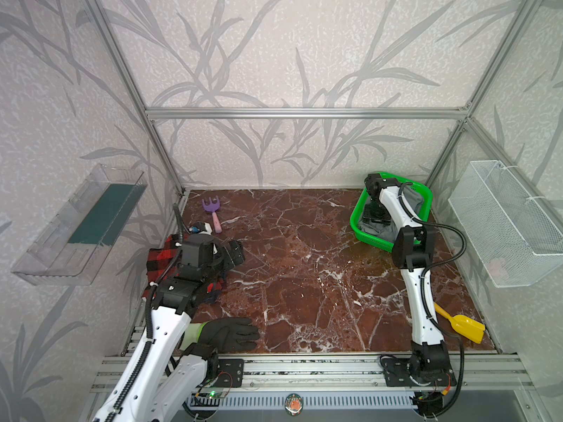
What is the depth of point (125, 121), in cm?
88.9
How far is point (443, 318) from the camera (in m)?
0.859
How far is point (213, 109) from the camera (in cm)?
96.7
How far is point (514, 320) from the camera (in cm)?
79.9
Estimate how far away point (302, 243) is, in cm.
105.8
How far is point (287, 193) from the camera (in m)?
1.242
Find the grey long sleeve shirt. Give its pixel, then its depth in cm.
(412, 196), 109.5 cm
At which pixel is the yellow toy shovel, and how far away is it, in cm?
(467, 327), 83.5 cm
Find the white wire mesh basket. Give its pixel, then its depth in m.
(524, 245), 0.621 m
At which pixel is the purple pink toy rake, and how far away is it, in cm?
(212, 206), 117.0 cm
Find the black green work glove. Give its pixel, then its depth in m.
(202, 338), 0.814 m
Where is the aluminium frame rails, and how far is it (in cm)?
(282, 373), 76.7 cm
